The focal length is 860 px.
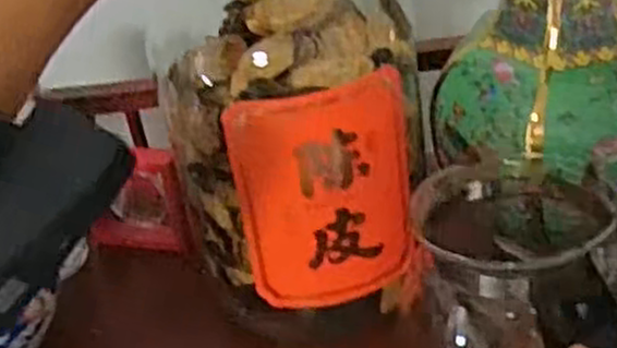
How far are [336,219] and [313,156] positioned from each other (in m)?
0.038

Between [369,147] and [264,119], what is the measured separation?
59 millimetres

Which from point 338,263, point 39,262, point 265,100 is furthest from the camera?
point 338,263

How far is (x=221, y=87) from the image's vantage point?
454 mm

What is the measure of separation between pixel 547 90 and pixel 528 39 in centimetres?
3.1

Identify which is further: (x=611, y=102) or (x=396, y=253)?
(x=396, y=253)

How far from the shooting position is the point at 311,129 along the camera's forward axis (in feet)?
1.403

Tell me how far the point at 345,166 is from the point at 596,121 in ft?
0.427

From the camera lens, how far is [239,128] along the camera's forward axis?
16.60 inches

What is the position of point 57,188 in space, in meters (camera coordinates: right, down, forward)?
(-0.165, 0.009, 0.567)

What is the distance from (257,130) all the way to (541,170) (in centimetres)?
14.7

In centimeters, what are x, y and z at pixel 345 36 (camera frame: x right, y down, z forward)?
(2.1, -7.7, 47.5)

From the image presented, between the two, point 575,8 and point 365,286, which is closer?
point 575,8

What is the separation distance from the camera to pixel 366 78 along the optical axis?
16.96 inches

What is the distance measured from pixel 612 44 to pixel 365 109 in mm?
132

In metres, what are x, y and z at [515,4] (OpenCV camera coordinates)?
(0.110, -0.090, 0.450)

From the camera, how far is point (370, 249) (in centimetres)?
46.8

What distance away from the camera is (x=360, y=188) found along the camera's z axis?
449 mm

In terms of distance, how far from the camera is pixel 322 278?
1.531 feet

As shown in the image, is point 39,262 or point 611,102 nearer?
point 39,262

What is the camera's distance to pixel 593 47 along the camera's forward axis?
0.437m

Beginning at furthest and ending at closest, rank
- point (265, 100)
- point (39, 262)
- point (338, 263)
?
point (338, 263)
point (265, 100)
point (39, 262)

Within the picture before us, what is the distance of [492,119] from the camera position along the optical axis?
454 mm
